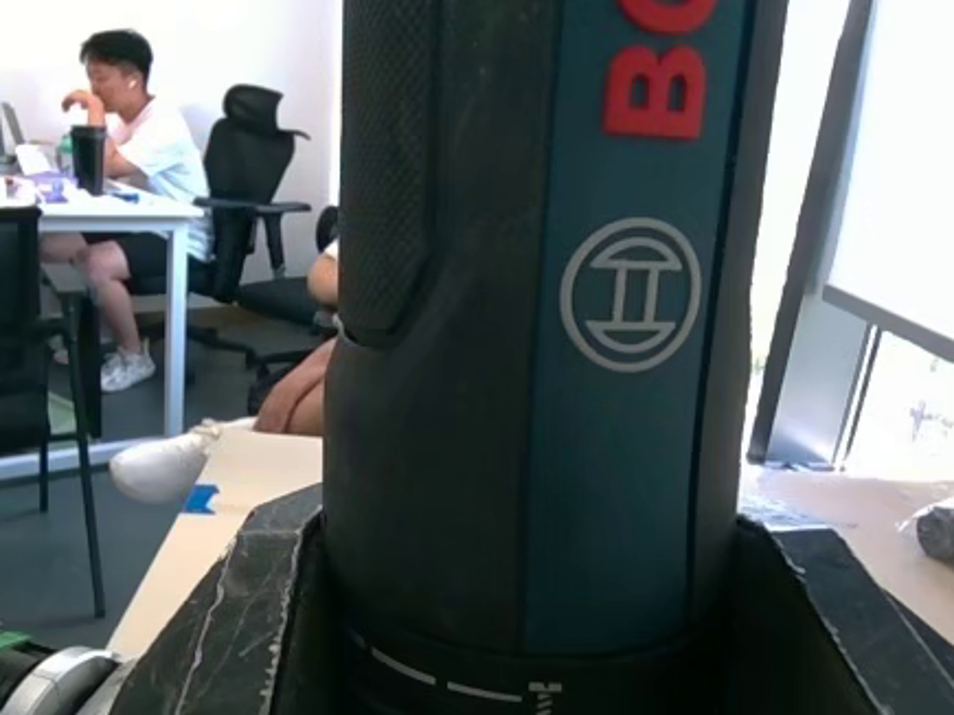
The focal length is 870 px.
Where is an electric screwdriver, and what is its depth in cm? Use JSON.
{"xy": [560, 55], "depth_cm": 5.9}
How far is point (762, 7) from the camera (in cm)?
6.3
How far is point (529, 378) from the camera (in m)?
0.064
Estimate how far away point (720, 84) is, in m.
0.063
